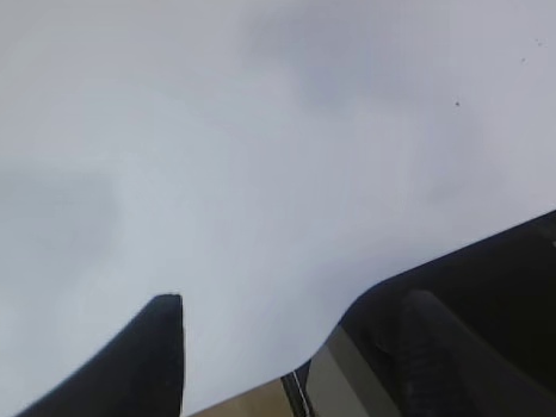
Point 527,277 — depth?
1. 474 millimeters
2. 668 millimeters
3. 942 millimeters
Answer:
2
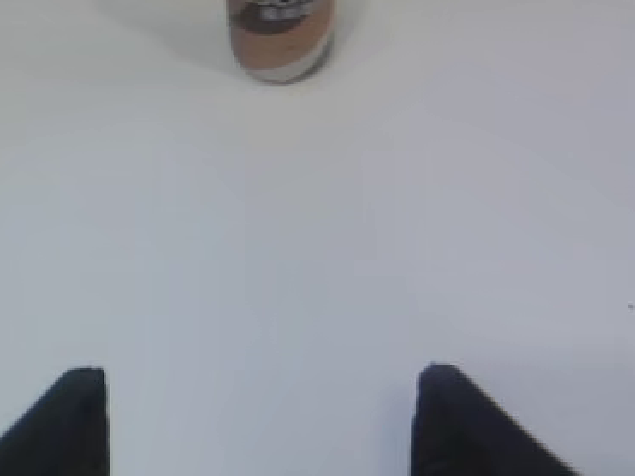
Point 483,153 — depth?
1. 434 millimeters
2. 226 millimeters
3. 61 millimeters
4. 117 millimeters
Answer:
1
